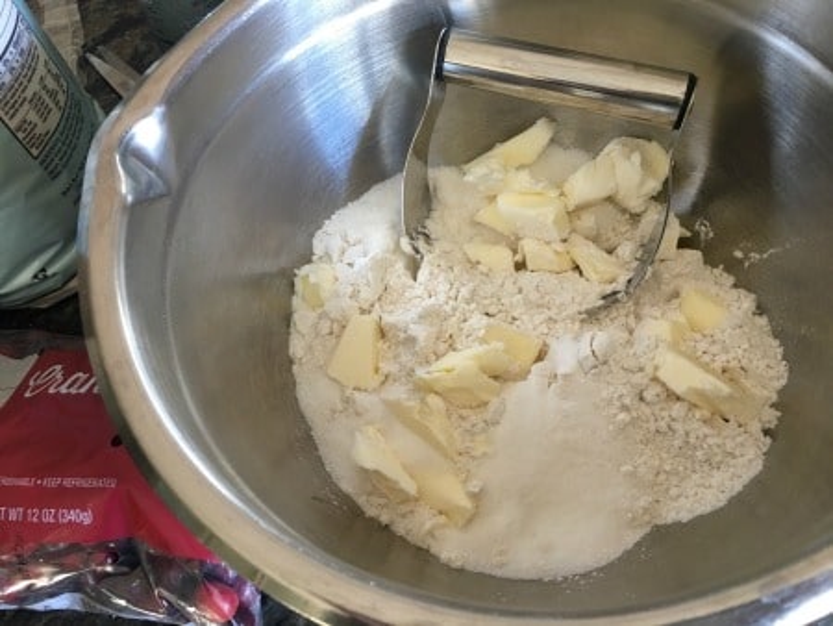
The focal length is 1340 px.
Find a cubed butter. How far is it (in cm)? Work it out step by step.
Location: (706, 386)
Edge pixels: (656, 358), (758, 413)
Span in the image = √((758 − 656)² + (413 − 358)²) = 116 px
True span ≈ 3.6 cm
Depth = focal length × true span ÷ span in the image = 1340 × 3.6 ÷ 116 = 41.6 cm
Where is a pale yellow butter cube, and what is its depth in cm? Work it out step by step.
Location: (637, 171)
Edge pixels: (635, 137), (639, 212)
Span in the image = √((639 − 635)² + (212 − 137)²) = 75 px
True span ≈ 2.5 cm
Depth = focal length × true span ÷ span in the image = 1340 × 2.5 ÷ 75 = 44.7 cm
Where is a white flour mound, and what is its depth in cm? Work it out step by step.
Location: (547, 421)
Edge pixels: (295, 302), (750, 476)
Span in the image = √((750 − 295)² + (476 − 302)²) = 487 px
True span ≈ 15.3 cm
Depth = focal length × true span ÷ span in the image = 1340 × 15.3 ÷ 487 = 42.1 cm
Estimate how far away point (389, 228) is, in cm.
45.9
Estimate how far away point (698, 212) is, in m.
0.464
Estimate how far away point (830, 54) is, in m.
0.414
